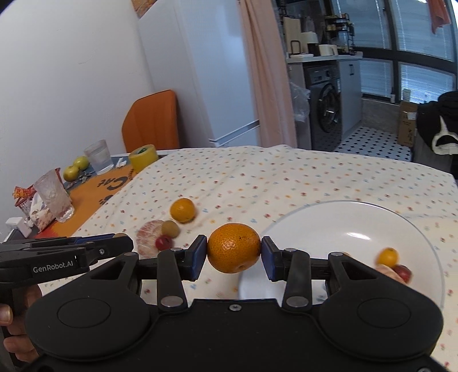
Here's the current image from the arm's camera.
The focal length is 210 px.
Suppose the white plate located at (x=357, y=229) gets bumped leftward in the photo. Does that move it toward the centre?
yes
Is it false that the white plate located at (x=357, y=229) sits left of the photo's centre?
yes
